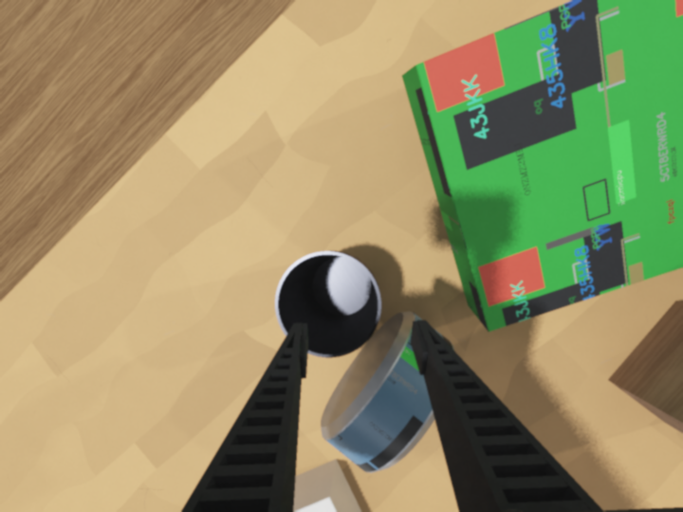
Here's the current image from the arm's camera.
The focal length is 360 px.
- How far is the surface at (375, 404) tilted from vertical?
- 87 deg
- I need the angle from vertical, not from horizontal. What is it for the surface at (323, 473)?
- 0 deg
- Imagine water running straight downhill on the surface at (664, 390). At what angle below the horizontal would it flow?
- 90 deg
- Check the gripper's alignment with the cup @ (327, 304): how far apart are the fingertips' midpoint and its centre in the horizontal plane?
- 1.7 centimetres
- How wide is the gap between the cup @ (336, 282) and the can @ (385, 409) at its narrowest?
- 1.2 centimetres
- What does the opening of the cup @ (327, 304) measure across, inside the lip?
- 4.8 centimetres
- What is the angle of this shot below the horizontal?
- 85 deg
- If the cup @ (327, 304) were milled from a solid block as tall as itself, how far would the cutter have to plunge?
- 7.6 centimetres
